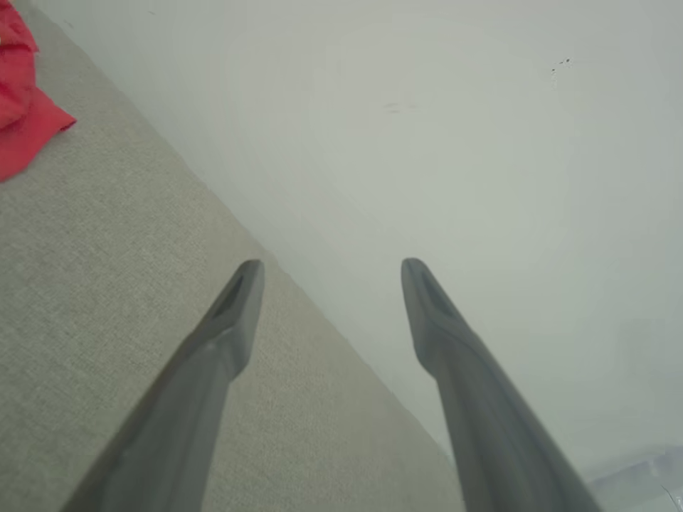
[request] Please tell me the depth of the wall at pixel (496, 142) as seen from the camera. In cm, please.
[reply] 58.1 cm
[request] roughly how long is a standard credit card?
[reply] About 8.6 cm
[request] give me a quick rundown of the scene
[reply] Two grey gripper fingers reach in from the bottom, open and with nothing between them. Behind them a grey textured surface meets a plain pale wall along a diagonal edge. Some red fabric is at the upper left, and part of something clear or shiny shows at the lower right.
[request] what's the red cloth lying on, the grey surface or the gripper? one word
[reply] Surface
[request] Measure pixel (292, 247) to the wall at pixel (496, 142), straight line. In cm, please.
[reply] 40.6 cm
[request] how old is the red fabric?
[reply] I can't tell its age from a photo.
